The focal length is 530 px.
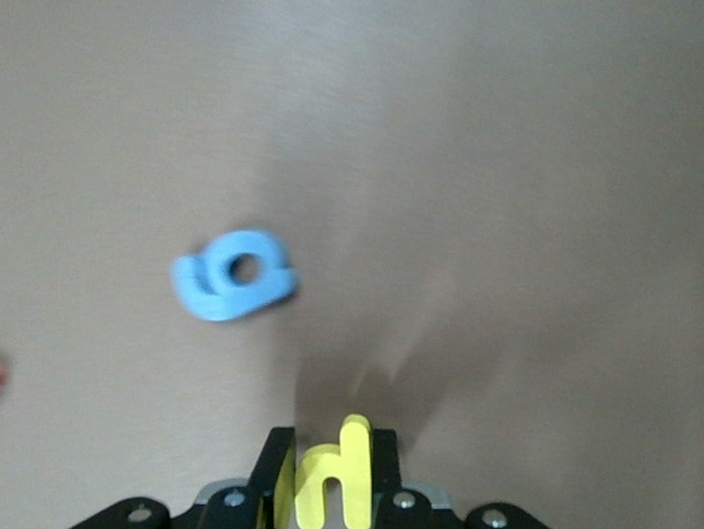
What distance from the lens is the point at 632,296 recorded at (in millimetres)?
153

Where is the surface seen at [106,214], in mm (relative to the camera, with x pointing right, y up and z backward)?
(-76, 15, -166)

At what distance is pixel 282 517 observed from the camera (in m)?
0.137

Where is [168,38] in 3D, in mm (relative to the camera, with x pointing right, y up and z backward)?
(-55, 68, -160)

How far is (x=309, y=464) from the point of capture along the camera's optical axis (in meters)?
0.146

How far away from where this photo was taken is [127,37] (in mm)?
161

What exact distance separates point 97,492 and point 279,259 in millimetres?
101

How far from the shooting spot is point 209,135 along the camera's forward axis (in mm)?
161

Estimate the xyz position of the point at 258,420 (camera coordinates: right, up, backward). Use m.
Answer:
(-0.030, -0.049, -0.167)

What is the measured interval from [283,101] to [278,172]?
21 mm

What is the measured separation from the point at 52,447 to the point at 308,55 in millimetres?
151

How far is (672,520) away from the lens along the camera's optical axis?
0.514ft

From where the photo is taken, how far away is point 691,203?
5.89 inches

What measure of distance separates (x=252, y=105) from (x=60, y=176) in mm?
65

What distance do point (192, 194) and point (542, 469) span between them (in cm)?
13.7

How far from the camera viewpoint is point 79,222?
0.167 metres

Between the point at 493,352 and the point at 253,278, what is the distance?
0.250 ft

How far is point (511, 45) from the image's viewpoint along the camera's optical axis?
5.96 inches
